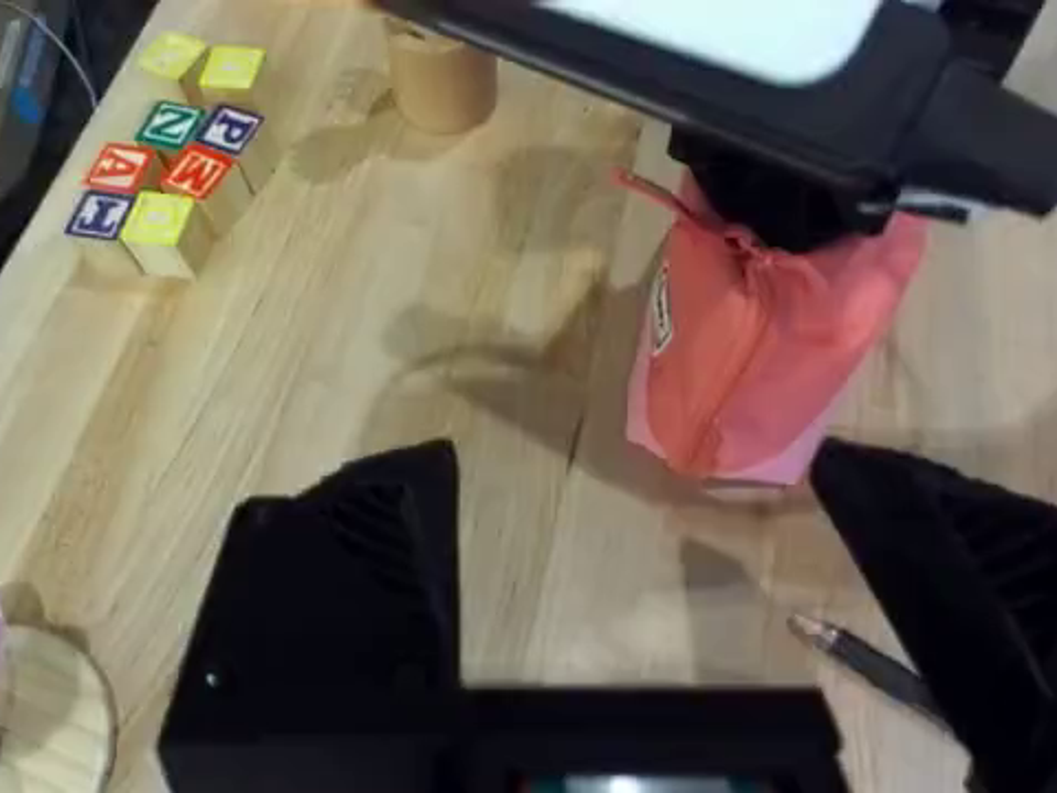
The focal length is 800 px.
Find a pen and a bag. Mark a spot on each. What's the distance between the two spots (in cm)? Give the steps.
Pen: at (835, 639), depth ~ 31.5 cm
Bag: at (771, 318), depth ~ 28.2 cm
Gap in the image plane ~ 12.9 cm
Depth gap = 31.5 - 28.2 = 3.3 cm
Straight-line distance = sqrt(gap in the image plane**2 + depth gap**2) = sqrt(12.9**2 + 3.3**2) = 13.3 cm
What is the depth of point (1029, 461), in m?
0.346
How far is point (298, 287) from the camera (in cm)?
41.1
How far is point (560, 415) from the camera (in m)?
0.370
